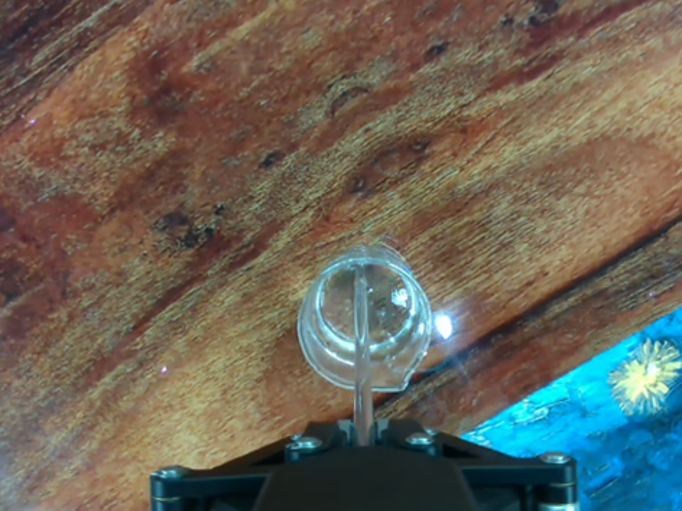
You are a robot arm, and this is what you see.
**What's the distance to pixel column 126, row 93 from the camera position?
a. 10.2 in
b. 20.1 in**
b

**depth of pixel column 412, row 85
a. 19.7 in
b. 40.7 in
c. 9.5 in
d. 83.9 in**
a

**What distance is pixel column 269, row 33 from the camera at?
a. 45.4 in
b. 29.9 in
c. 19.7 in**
c

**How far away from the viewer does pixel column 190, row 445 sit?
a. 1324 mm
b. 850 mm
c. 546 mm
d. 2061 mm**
c

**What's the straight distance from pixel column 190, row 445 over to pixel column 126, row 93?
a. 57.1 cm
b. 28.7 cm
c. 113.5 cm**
b

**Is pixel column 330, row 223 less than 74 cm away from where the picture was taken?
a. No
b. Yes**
b

